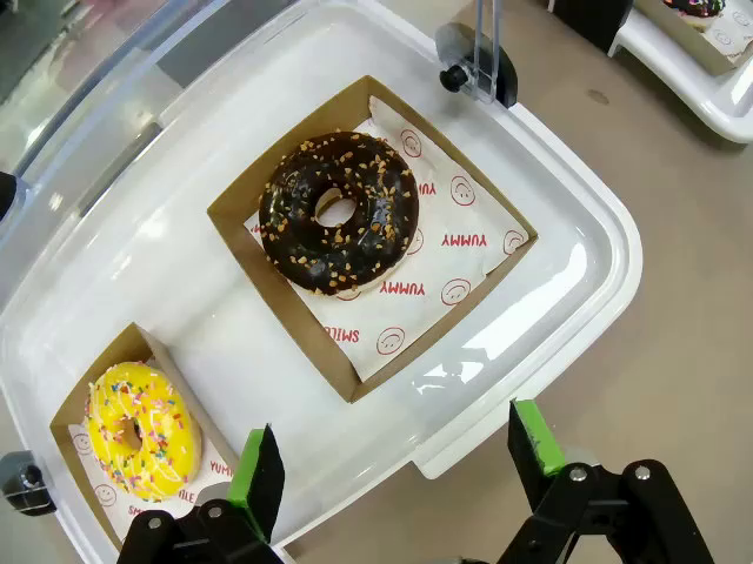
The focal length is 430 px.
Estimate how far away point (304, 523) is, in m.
0.223
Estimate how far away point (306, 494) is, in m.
0.234
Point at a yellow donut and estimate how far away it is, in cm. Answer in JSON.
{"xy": [153, 461], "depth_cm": 21.7}
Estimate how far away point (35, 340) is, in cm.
29.4
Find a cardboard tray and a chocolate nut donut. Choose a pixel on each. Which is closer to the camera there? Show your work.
Cardboard tray: pixel (346, 111), depth ~ 24.5 cm
Chocolate nut donut: pixel (341, 257), depth ~ 21.6 cm
Comparison: 21.6 < 24.5
Closer: chocolate nut donut
